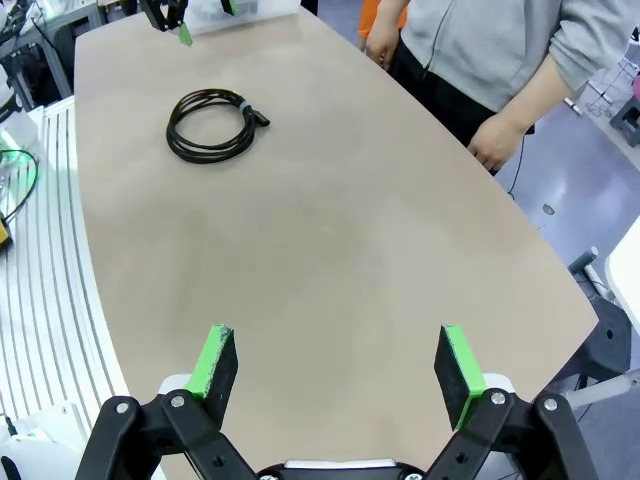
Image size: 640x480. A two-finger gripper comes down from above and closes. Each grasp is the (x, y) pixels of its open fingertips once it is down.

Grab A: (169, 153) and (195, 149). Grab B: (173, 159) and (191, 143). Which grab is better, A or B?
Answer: B

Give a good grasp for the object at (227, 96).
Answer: [[161, 137], [183, 132]]

